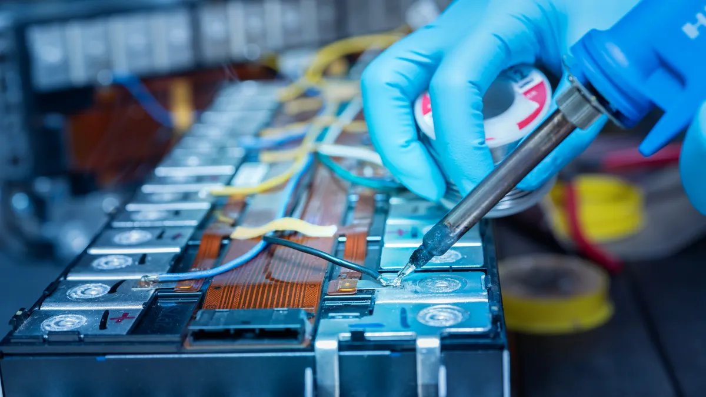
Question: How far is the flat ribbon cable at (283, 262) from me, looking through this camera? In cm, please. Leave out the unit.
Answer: 40.0

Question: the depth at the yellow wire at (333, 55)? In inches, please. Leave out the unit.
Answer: 26.6

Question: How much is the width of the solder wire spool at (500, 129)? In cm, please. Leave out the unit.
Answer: 5.5

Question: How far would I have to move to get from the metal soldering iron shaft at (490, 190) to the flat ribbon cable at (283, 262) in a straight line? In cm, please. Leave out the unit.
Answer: 7.7

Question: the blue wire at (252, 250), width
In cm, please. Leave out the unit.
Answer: 0.3

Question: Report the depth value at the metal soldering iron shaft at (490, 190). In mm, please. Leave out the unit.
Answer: 368

